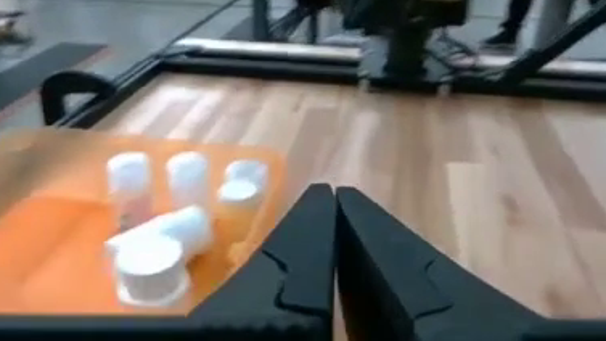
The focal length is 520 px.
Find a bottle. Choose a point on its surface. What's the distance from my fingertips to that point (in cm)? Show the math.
Where the fingertips would meet: at (339, 214), depth ≈ 11.0 cm
Bottle: at (129, 169), depth ≈ 41.2 cm
Ahead = object depth - fingertip depth = 41.2 - 11.0 = 30.2 cm
Right of the fingertips ≈ -13.8 cm
Down from the fingertips ≈ 1.8 cm
Straight-line distance = √(ahead² + right² + down²) = √(30.2² + (-13.8)² + 1.8²) = 33.3 cm
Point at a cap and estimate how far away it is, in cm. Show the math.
Location: (153, 282)
Edge pixels: (116, 270), (185, 270)
Apparent span = 185 - 116 = 69 px
Real span ≈ 3.8 cm
Depth = focal length · real span / apparent span = 520 · 3.8 / 69 = 28.6 cm
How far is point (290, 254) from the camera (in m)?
0.073
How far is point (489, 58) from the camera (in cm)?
74.7
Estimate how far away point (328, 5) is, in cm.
57.2
